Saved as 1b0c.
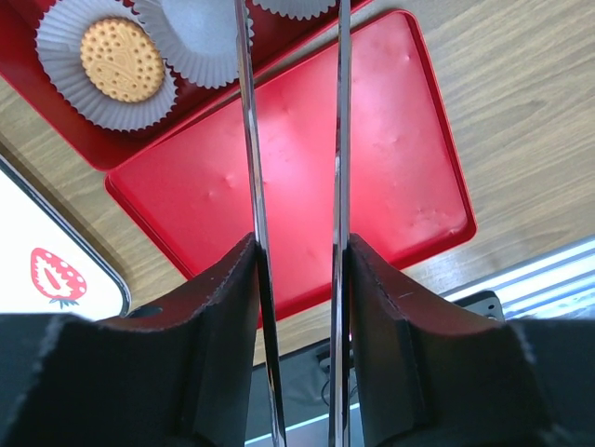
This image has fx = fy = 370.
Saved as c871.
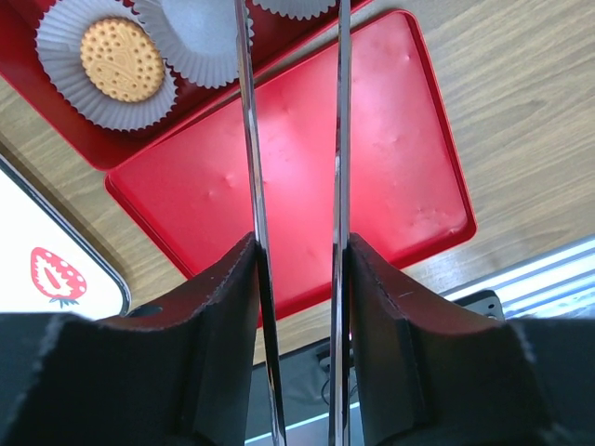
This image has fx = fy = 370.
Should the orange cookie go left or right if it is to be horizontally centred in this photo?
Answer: right
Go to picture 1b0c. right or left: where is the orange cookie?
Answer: left
